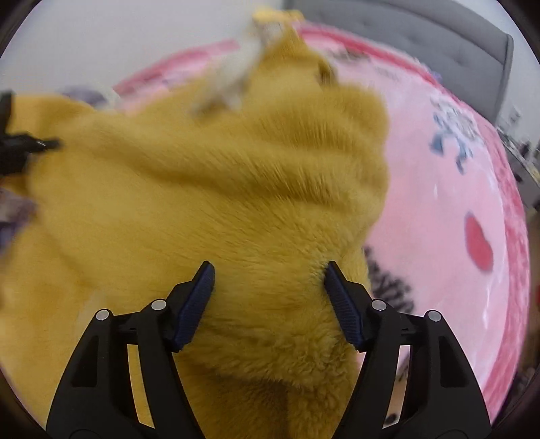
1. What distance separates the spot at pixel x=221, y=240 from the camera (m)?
about 0.123 m
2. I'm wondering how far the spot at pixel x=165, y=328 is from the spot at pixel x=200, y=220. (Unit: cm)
about 7.9 cm
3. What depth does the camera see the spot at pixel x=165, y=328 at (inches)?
about 2.5 in
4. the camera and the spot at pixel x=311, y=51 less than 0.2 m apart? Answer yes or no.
no
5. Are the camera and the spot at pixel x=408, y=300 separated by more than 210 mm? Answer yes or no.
no
